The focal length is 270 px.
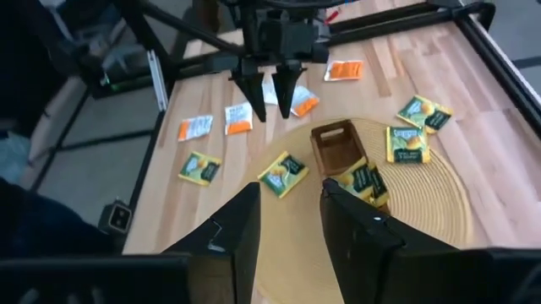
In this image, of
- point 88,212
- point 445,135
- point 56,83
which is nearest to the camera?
point 445,135

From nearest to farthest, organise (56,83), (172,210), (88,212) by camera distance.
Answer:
(172,210) → (88,212) → (56,83)

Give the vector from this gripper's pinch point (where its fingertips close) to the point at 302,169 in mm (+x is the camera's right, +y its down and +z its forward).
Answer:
(51, 18, 399)

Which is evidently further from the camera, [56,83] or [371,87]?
[56,83]

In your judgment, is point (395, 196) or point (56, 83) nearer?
point (395, 196)

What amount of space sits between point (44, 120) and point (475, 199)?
3168 millimetres

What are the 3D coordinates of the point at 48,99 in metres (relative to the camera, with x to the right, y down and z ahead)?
(-2.074, -0.474, 2.562)

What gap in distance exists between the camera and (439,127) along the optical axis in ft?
1.59

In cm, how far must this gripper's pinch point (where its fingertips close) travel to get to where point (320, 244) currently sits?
34.7

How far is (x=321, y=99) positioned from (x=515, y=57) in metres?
1.66

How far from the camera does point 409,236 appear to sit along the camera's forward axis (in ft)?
0.21

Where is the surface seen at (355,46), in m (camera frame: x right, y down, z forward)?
(0.213, -0.255, 0.674)

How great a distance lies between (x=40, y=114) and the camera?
245.8 cm

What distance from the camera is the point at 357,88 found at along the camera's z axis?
0.59 m

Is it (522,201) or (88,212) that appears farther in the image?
(88,212)

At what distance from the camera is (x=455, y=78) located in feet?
1.76

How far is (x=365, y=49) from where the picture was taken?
0.66 m

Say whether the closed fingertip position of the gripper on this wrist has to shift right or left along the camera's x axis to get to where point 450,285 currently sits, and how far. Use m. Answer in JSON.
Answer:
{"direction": "right", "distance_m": 0.017}

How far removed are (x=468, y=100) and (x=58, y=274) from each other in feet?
2.04

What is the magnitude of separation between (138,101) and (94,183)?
0.78 meters

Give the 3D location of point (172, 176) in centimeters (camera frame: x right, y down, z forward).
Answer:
(-20.7, 5.8, 58.7)

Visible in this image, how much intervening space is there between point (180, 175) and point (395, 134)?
0.43 meters

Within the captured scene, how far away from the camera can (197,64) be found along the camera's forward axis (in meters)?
0.80

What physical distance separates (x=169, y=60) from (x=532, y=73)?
1846 millimetres

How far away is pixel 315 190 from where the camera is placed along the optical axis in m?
0.48

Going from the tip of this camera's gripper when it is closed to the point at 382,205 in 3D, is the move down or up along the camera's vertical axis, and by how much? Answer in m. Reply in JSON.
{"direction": "down", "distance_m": 0.059}

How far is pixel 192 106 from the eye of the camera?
70.5 centimetres
